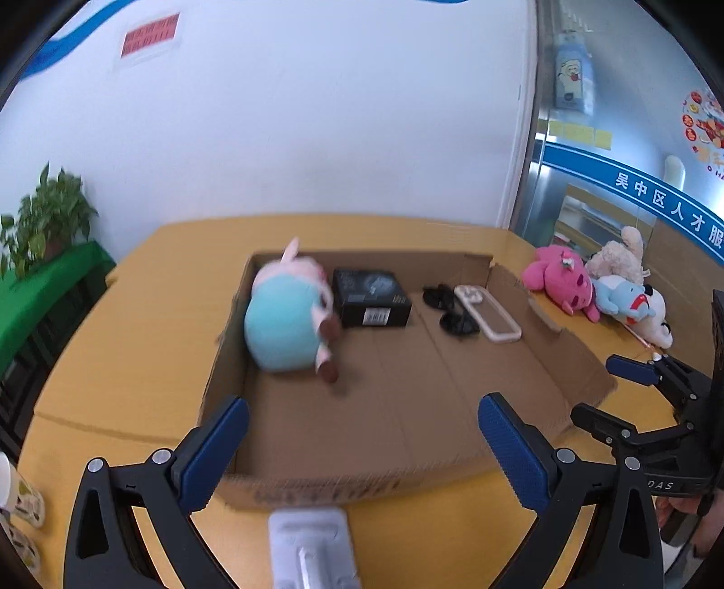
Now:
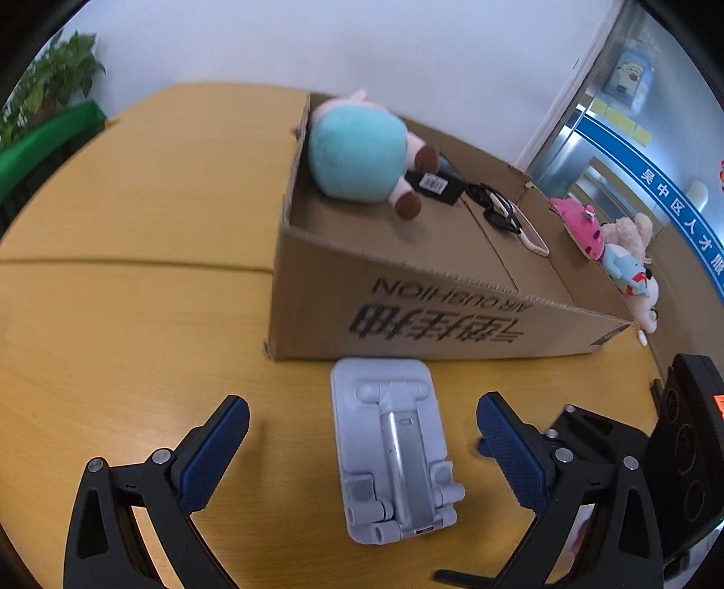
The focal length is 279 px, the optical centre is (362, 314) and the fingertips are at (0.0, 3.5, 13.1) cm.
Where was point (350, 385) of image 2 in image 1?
[278, 529]
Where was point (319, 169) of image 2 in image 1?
[254, 352]
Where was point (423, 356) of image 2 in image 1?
[340, 504]
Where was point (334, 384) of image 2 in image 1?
[270, 528]
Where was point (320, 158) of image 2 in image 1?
[251, 344]
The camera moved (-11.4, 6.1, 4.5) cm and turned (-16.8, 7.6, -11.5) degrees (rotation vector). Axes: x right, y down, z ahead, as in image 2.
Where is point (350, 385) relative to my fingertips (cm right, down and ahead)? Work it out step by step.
Match in image 1: (278, 529)
Lens distortion: too large to triangulate
Depth ≈ 15.0 cm
Right of the camera = (x − centre x) × depth ÷ focal length = (350 − 362) × 15.0 ÷ 279 = -0.6 cm
Down from the camera = (y − centre y) × depth ÷ focal length = (385 − 314) × 15.0 ÷ 279 = 3.8 cm
From the fingertips = (right, down, depth) − fingertips = (-0.6, 3.8, 15.0) − (0.0, 3.5, 13.1) = (-0.6, 0.3, 1.9) cm
If I closed now, would that point be between the fingertips? no
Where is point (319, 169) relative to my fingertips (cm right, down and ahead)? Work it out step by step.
Match in image 1: (254, 352)
Lens distortion: large, but it has little effect on this depth
Corrected for the turn = (254, 352) rotated by (16.8, -7.6, 11.5) degrees = (209, 242)
Disparity in x = 209 − 319 = -110 px
Pixels from centre = 209 − 362 = -153 px
Depth = (focal length × move right − pixels from centre × move ahead) ÷ disparity = (279 × (-11.4) − (-153) × 4.5) ÷ (-110) = (-3180.6 − (-688.5)) ÷ (-110) = -2492.1 ÷ (-110) = 22.7 cm
Right of the camera ≈ -3.9 cm
Down from the camera ≈ -13.3 cm
From the fingertips = (right, down, depth) − fingertips = (-3.9, -13.3, 22.7) − (0.0, 3.5, 13.1) = (-3.9, -16.8, 9.6) cm
If I closed now, would that point be between the fingertips? no
